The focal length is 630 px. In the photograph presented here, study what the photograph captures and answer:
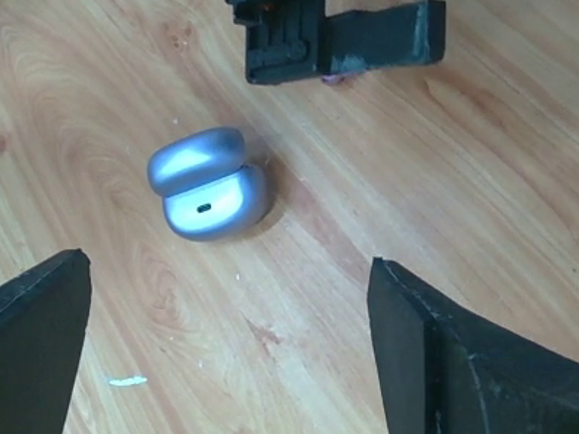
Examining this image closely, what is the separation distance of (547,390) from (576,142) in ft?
0.795

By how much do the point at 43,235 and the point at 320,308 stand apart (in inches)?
8.36

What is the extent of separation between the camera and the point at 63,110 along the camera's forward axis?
0.434 metres

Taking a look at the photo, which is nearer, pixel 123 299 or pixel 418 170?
pixel 418 170

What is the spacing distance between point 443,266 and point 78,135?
0.855 feet

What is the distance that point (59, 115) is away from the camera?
1.428 feet

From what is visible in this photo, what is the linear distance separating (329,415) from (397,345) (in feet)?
0.708

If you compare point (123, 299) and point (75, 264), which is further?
point (123, 299)

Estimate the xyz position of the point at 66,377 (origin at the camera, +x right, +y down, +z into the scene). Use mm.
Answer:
(-46, 33, 129)

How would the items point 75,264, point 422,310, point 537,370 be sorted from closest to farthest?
point 537,370
point 422,310
point 75,264

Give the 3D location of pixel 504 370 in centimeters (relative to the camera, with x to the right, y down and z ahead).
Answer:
(2.7, 1.9, 8.1)

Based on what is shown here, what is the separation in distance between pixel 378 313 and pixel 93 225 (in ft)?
1.017

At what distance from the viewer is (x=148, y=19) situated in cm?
40.9

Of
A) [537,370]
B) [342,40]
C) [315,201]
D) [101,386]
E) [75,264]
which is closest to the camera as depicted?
[537,370]

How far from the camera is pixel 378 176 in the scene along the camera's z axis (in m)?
0.325

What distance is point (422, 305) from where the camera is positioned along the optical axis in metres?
0.109

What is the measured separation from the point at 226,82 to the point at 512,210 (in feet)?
0.588

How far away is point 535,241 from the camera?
28.9cm

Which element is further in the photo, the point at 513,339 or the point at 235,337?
the point at 235,337

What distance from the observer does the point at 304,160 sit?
345 mm

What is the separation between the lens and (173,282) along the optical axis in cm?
37.3

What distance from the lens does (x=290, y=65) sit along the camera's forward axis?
0.262 m

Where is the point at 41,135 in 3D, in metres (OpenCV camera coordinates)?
(-0.178, -0.058, 0.440)
